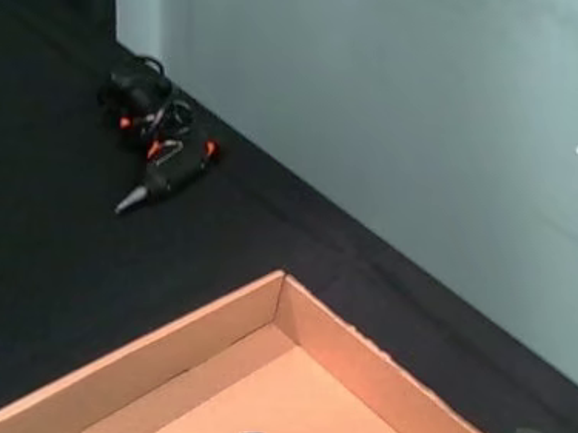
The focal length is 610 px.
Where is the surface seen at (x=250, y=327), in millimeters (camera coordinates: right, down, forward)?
(-22, 66, 363)

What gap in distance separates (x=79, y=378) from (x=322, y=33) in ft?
2.100

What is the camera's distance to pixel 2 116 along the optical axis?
50.1 cm

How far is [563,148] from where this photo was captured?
61.7cm

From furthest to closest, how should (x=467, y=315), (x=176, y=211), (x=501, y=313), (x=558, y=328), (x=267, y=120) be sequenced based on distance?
(x=267, y=120) > (x=501, y=313) > (x=558, y=328) > (x=176, y=211) > (x=467, y=315)

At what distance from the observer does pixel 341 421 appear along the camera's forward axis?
330mm

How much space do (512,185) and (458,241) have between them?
0.361 feet

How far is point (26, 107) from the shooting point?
0.519 m

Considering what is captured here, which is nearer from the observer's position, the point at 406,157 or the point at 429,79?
the point at 429,79

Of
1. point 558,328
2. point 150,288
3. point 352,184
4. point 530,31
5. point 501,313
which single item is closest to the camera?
point 150,288

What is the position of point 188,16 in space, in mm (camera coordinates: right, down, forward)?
(-159, -323, 1014)

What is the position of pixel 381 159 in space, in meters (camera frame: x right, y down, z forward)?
(0.123, -0.075, 0.803)

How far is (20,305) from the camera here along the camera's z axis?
353 millimetres

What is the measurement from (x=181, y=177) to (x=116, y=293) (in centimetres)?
11.8

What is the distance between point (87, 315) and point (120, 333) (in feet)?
0.078

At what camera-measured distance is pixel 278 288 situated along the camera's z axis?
14.27 inches

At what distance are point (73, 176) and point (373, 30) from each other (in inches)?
17.38

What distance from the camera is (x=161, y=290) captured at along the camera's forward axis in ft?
1.265

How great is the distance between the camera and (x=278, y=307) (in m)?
0.371

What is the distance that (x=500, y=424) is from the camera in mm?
350

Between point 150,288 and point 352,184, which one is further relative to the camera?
point 352,184

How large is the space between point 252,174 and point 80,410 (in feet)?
0.861

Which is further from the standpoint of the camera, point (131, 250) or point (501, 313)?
point (501, 313)
